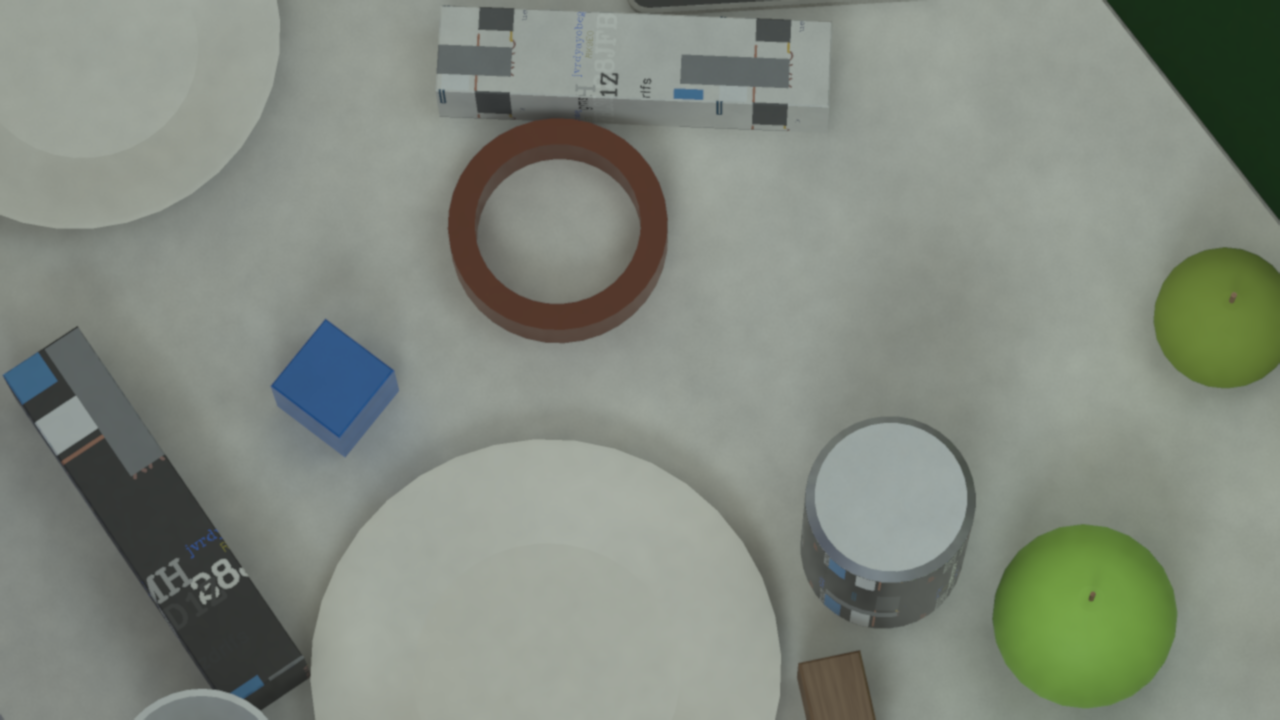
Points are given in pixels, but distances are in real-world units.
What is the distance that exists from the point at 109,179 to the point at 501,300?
0.19 meters

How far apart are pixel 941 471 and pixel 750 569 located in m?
0.13

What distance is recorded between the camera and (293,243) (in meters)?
2.27

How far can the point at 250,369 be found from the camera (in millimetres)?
2254

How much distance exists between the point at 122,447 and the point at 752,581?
0.29m

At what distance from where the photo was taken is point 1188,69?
114.10 inches

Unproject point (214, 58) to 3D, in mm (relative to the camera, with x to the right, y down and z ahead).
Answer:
(-198, -140, 2284)

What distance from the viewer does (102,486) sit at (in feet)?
7.20

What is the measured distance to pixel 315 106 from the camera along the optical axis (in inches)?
89.97

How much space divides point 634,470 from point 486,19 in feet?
0.72

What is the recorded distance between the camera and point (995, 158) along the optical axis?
2.27 m

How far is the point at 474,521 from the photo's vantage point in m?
2.22

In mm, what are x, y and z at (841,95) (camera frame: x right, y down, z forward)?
(94, -123, 2284)

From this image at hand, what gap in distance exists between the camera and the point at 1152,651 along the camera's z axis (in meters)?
2.16

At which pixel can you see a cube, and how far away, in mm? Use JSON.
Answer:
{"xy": [335, 387], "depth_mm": 2210}
